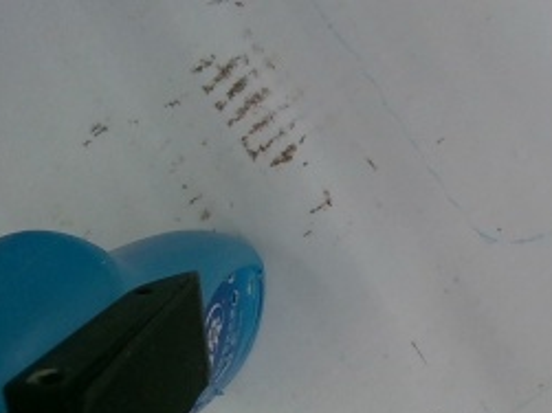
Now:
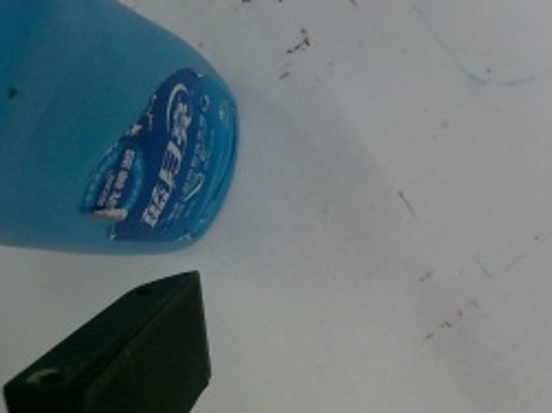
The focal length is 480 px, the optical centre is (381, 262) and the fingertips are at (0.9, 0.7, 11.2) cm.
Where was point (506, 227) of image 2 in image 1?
[513, 375]
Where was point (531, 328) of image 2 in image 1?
out of view
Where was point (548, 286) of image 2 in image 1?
out of view
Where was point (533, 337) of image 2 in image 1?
out of view
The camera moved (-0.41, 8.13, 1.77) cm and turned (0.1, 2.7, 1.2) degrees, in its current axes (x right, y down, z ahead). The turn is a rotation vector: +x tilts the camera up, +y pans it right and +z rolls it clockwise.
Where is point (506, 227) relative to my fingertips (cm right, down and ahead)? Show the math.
Match in image 1: (513, 375)
Lens distortion: small
Corrected for the turn = (513, 375) rotated by (-0.1, -2.7, -1.2) degrees = (491, 372)
Shift in y = 372 - 227 = 145 px
Pixels from centre = 372 - 262 = 110 px
Depth = (focal length · move down - pixels from centre · move ahead) / shift = (480 · 8.13 - 110 · 1.77) / 145 = (3902.4 - 194.7) / 145 = 3707.7 / 145 = 25.6 cm
Right of the camera = (x - centre x) · depth / focal length = (506 - 381) · 25.6 / 480 = 6.7 cm
Down from the camera = (y - centre y) · depth / focal length = (227 - 262) · 25.6 / 480 = -1.9 cm
Offset = (right, down, depth) - fingertips = (6.7, -1.9, 25.6) - (0.9, 0.7, 11.2) = (5.8, -2.6, 14.4) cm
Would the fingertips close on that exact spot? no
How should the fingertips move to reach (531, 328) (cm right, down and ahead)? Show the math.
Match in image 1: out of view, so can't triangulate
Depth ≈ 25.7 cm
Right of the camera = (x - centre x) · depth / focal length = (531 - 381) · 25.7 / 480 = 8.0 cm
Down from the camera = (y - centre y) · depth / focal length = (328 - 262) · 25.7 / 480 = 3.5 cm
Offset = (right, down, depth) - fingertips = (8.0, 3.5, 25.7) - (0.9, 0.7, 11.2) = (7.1, 2.8, 14.5) cm
Would the fingertips close on that exact spot? no
